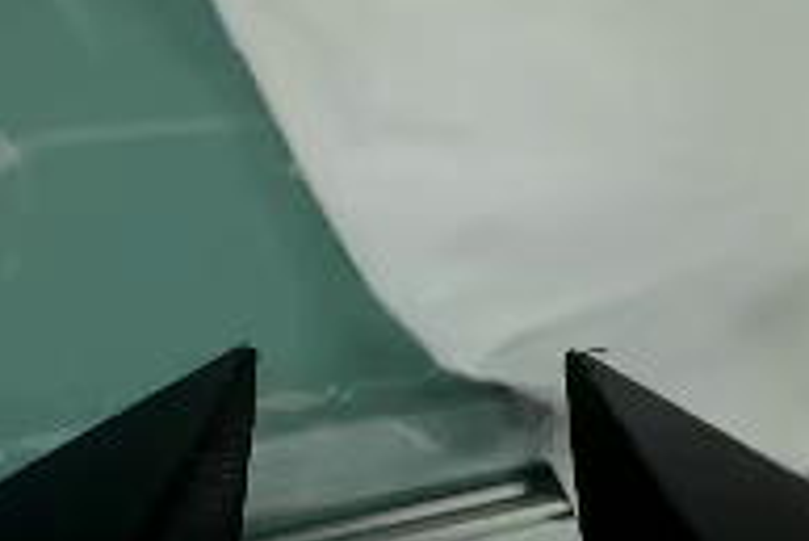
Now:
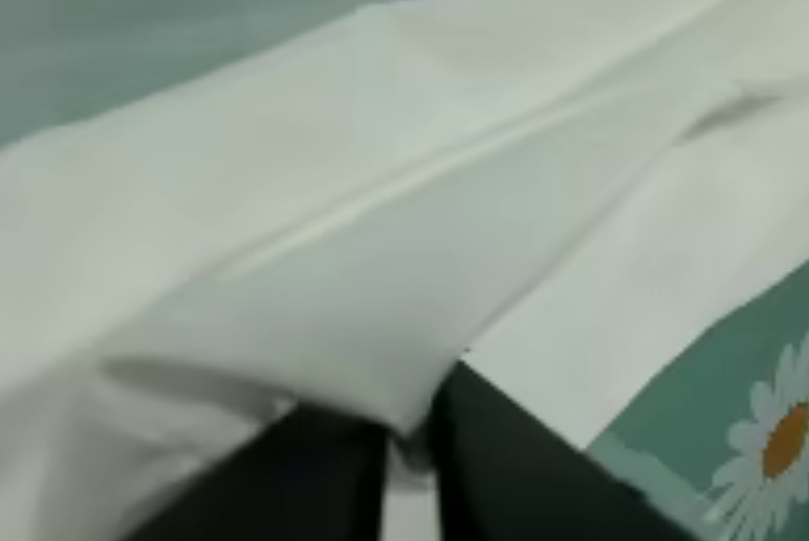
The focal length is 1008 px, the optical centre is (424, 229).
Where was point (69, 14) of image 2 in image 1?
out of view
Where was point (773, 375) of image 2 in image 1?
out of view
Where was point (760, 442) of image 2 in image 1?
out of view
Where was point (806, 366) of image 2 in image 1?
out of view
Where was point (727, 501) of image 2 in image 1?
out of view
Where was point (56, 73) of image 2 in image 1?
out of view
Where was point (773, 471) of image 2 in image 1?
out of view
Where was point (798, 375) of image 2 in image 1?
out of view
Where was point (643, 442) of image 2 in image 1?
out of view
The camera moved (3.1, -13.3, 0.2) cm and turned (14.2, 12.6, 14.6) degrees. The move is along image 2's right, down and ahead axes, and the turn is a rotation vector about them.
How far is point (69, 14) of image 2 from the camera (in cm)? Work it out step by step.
In image 1: out of view, so can't triangulate
Estimated depth ≈ 18.2 cm
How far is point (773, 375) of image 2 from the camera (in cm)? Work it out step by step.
In image 1: out of view, so can't triangulate
Estimated depth ≈ 42.2 cm
